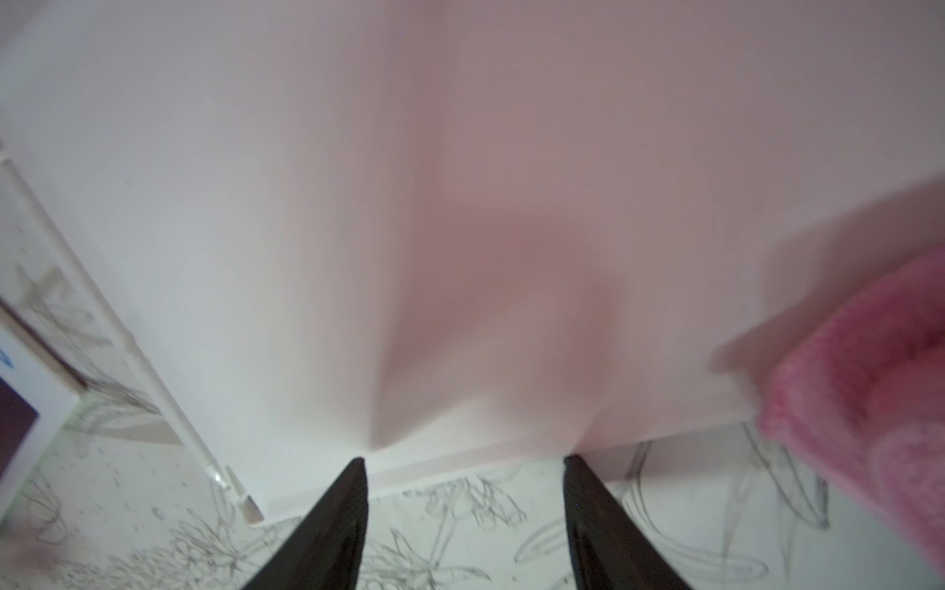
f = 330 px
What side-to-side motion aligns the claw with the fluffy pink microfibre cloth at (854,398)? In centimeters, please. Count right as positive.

8.3

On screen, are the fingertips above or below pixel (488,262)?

below

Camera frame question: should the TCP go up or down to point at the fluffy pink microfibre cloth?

up

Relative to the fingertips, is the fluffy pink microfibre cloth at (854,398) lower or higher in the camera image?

higher

